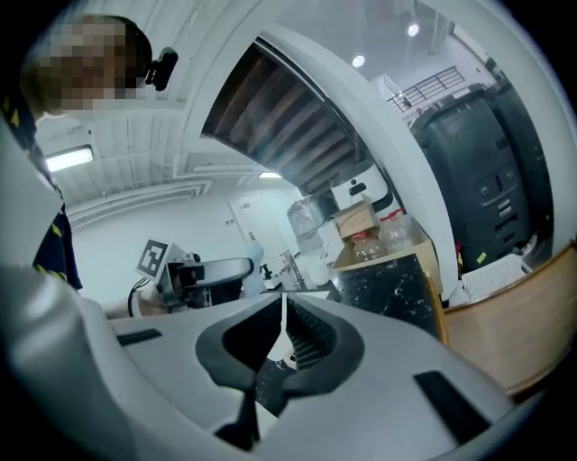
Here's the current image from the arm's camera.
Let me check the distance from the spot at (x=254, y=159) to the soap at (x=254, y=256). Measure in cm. Best guess: 211.8 centimetres.
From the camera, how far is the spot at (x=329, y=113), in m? 1.407 metres, roughly.
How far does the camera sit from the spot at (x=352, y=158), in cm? Maybe 202.6 centimetres.
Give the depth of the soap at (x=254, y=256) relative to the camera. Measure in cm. Its depth is about 18.8 centimetres.
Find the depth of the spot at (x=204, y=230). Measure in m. The depth is 2.357 metres.
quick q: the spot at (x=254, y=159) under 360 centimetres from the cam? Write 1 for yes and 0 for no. 1
